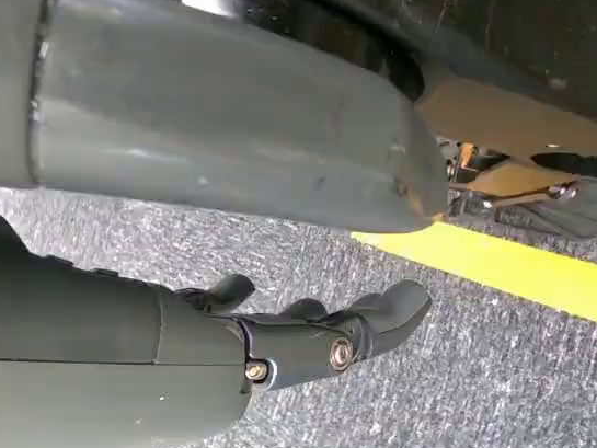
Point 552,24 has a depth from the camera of 129 mm.
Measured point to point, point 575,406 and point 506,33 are 571 mm apart.
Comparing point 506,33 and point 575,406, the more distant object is point 575,406.
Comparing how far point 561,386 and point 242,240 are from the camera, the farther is point 242,240.
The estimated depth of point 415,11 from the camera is 107 mm.
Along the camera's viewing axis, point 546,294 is 585 mm out.
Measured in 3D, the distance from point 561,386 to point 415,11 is 590 mm.
